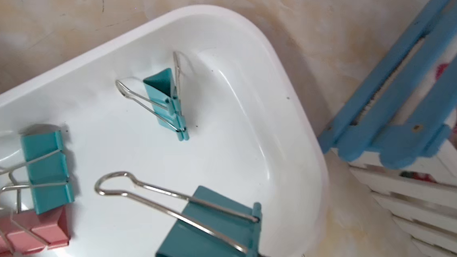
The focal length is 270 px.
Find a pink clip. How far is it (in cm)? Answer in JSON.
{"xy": [28, 234], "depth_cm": 18.4}
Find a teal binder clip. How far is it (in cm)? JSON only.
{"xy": [208, 250], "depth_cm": 9.0}
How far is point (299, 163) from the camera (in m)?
0.193
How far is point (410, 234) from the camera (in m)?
0.265
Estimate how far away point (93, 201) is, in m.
0.210
